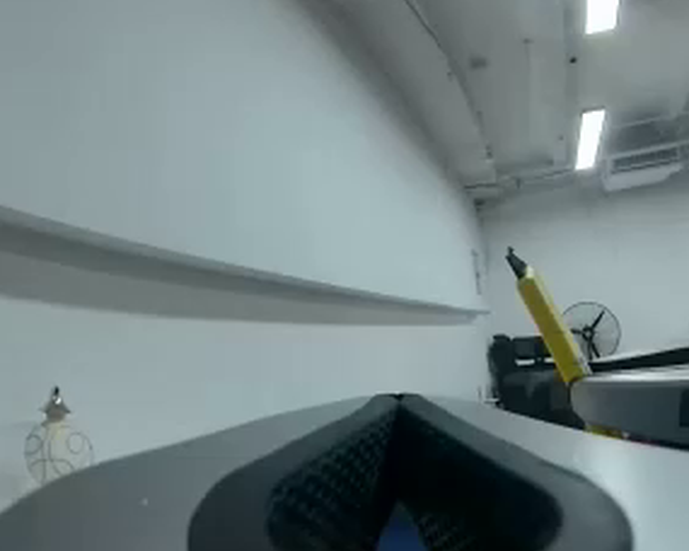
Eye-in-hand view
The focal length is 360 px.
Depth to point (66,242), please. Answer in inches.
30.5 inches

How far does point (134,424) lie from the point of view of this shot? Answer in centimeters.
87.7 centimeters

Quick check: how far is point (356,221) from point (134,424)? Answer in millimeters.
1200 millimeters

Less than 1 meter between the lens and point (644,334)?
nope

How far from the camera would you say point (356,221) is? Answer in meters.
1.698 meters

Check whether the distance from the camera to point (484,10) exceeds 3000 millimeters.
nope

